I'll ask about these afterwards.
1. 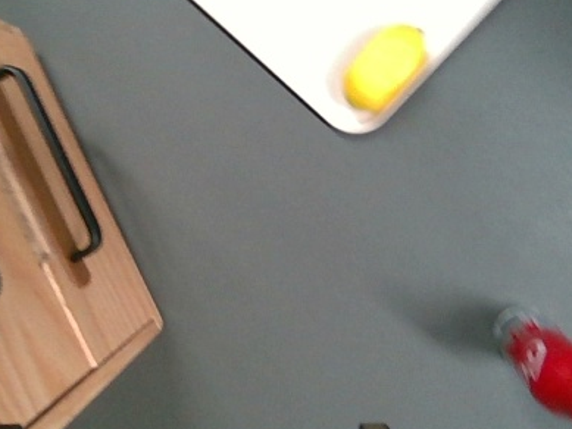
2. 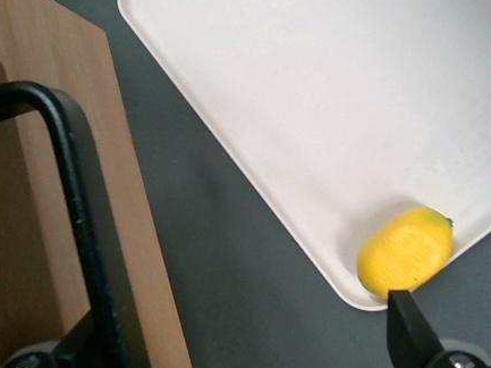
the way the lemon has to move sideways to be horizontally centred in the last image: left.
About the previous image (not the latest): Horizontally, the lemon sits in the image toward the right.
